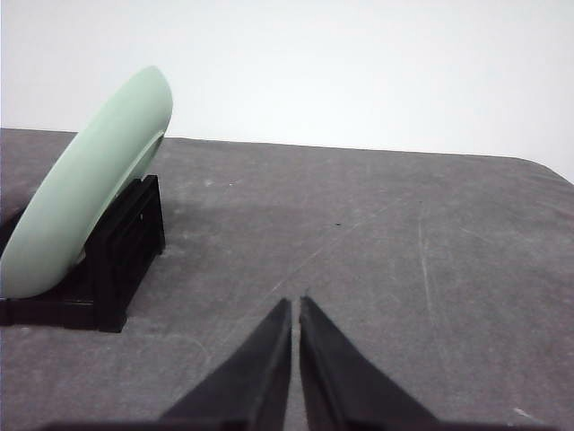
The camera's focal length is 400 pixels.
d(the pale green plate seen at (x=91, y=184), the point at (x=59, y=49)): 0.56 m
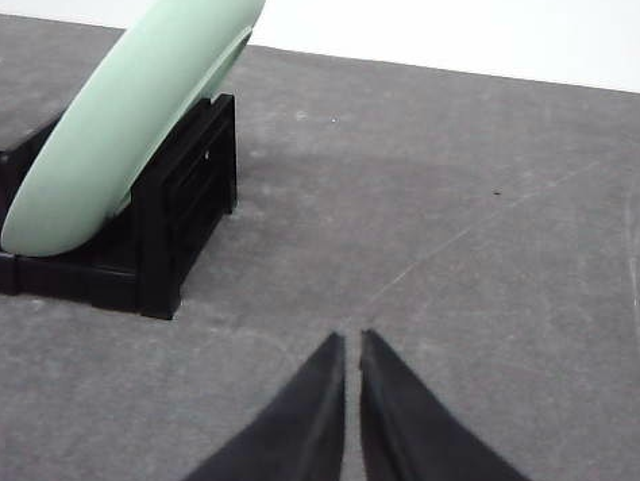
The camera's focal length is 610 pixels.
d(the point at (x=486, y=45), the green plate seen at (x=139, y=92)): 0.54 m
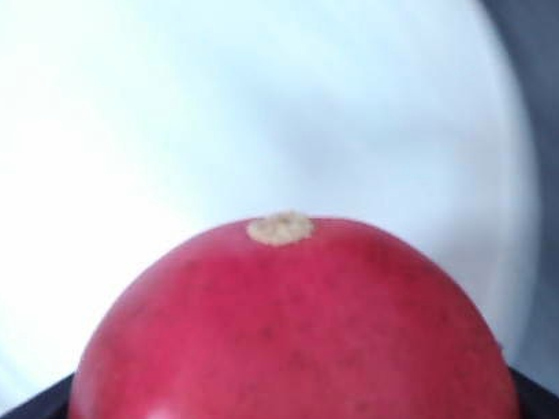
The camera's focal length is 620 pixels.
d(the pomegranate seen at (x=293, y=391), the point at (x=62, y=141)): 0.15 m
